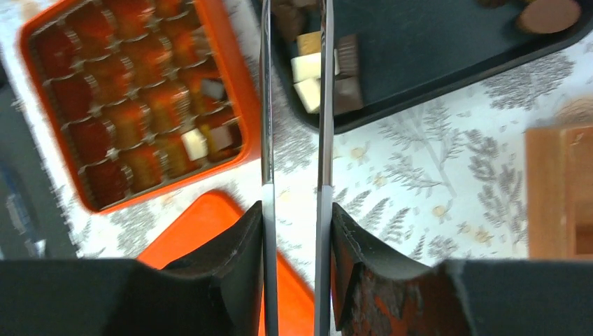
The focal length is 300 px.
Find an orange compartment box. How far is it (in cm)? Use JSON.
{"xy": [140, 77], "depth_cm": 27.7}
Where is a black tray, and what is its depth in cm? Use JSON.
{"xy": [437, 45], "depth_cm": 24.9}
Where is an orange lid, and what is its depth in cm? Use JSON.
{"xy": [212, 213], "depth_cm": 30.6}
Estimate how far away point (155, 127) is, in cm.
27.4
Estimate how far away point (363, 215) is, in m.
0.28
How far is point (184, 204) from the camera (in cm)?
32.1
